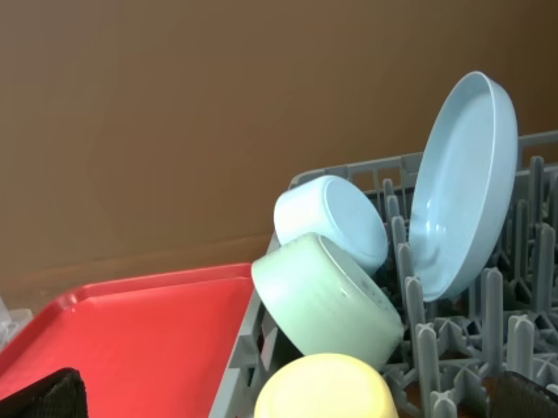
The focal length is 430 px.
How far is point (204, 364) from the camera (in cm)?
39.7
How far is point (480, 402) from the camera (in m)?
0.28
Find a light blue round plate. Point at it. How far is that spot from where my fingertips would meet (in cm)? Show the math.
Where the fingertips would meet: at (287, 390), depth ≈ 9.5 cm
Light blue round plate: at (468, 165), depth ≈ 37.3 cm
Ahead = object depth - fingertip depth = 37.3 - 9.5 = 27.8 cm
Right of the fingertips ≈ 15.9 cm
Down from the fingertips ≈ -9.6 cm
Straight-line distance = sqrt(ahead^2 + right^2 + down^2) = sqrt(27.8^2 + 15.9^2 + (-9.6)^2) = 33.4 cm
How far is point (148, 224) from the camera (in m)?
0.66
